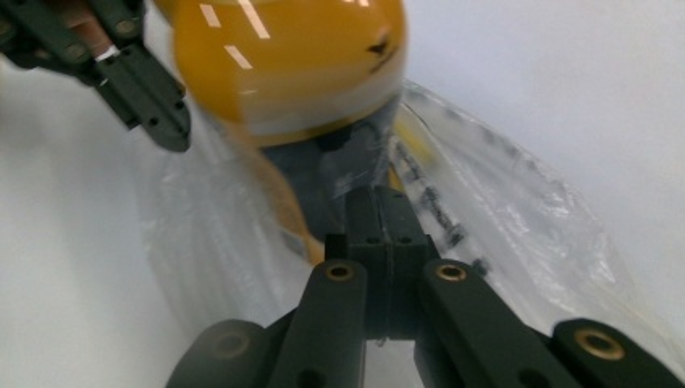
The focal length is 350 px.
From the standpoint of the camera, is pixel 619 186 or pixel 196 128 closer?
pixel 619 186

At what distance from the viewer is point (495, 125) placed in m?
0.216

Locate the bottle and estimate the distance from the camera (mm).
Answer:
(291, 65), 69 mm

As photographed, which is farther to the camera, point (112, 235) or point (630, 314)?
point (112, 235)

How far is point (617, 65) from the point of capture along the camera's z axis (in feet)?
0.753

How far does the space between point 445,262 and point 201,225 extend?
16.5 cm

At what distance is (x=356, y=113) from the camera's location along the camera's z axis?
0.080 meters

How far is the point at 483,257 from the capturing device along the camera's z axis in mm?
178

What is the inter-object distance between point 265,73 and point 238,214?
0.145 m

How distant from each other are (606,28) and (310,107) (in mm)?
280

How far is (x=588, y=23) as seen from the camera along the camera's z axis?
0.253m

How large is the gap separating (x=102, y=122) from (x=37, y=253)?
0.103m

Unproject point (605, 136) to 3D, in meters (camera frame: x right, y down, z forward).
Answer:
(0.153, -0.033, 0.203)

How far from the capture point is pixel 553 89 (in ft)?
0.740

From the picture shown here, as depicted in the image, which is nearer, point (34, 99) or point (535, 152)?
point (535, 152)

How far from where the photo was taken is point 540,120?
214mm

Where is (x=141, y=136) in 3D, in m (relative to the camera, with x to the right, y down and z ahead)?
(-0.141, -0.040, 0.247)

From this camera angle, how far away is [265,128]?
7.6cm
